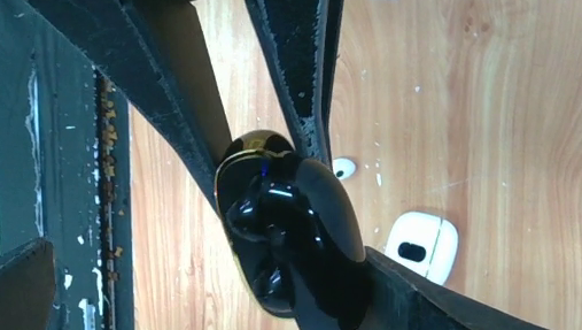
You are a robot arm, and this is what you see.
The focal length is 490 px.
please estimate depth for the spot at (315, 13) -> Depth: 111 mm.
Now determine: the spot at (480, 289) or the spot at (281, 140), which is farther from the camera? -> The farther one is the spot at (480, 289).
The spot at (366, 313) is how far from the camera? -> It's 130 mm away.
